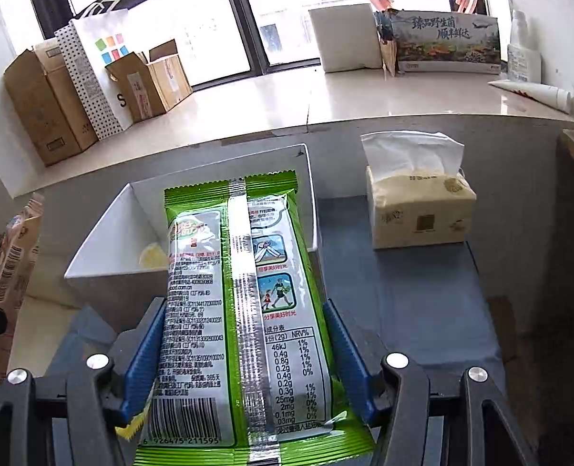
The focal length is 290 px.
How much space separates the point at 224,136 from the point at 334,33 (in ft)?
1.432

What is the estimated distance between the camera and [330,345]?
3.85 inches

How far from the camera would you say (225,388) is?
8.2 cm

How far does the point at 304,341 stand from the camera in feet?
0.318

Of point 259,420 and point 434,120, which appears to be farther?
point 434,120

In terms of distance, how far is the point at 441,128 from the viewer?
1.247ft

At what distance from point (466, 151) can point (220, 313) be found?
1.499 ft

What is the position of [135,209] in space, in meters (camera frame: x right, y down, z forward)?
(-0.244, -0.038, 0.430)

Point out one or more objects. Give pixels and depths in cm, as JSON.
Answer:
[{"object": "white bin", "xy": [117, 251], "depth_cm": 37.3}, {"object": "green snack pack", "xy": [246, 318], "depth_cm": 10.0}]

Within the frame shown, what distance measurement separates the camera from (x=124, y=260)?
1.274ft

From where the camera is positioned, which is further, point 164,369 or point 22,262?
point 22,262

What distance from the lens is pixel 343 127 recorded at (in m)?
0.409

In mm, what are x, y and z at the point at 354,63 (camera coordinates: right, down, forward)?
(189, -431, 650)

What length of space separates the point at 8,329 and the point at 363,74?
769 millimetres

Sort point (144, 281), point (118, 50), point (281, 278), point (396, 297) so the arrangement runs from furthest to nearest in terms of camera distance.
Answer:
1. point (118, 50)
2. point (396, 297)
3. point (144, 281)
4. point (281, 278)

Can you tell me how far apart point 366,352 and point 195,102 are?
2.706ft

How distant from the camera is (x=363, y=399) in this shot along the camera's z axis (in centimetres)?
6.9

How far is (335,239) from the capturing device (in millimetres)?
409
